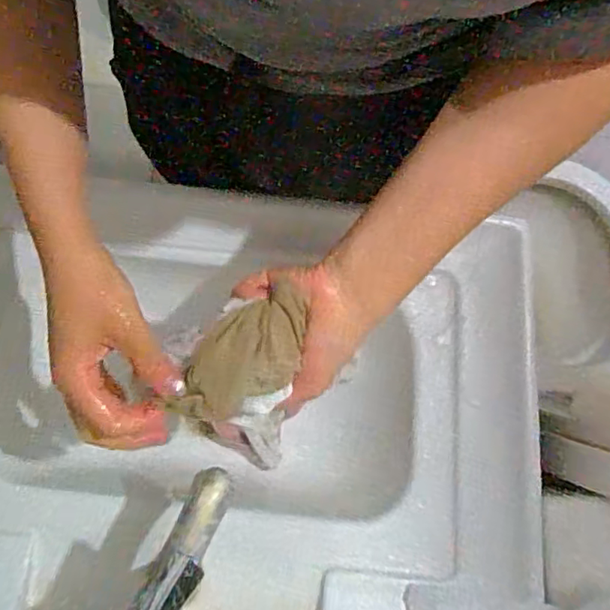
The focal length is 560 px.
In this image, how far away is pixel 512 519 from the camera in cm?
51.8

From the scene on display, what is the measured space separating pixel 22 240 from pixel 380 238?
15.06 inches

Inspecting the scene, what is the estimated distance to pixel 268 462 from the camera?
60.1 centimetres

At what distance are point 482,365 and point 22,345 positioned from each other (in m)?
0.443

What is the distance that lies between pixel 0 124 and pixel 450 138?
0.272 m

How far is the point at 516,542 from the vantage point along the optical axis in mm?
515

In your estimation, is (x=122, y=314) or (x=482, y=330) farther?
(x=482, y=330)

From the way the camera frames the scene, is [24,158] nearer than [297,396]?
Yes

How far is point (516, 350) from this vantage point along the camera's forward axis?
0.538 meters

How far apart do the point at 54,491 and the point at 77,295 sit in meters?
0.278

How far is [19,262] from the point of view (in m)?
0.545

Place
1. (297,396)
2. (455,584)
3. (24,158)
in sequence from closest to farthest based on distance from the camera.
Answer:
(24,158), (297,396), (455,584)

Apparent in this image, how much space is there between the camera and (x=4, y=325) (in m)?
0.543

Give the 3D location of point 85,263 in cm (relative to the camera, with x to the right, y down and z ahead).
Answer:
(-13.4, -2.7, 33.5)

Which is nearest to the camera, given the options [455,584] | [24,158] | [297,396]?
[24,158]

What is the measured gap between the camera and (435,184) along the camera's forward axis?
1.114ft

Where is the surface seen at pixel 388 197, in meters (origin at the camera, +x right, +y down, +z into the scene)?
(0.052, -0.070, 0.352)

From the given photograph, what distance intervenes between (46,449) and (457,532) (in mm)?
385

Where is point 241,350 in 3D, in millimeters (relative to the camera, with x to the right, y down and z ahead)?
(-39, 24, 346)

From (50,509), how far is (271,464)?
208 millimetres

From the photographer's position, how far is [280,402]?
0.372 metres

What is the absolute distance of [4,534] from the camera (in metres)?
0.511

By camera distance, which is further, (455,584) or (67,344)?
(455,584)
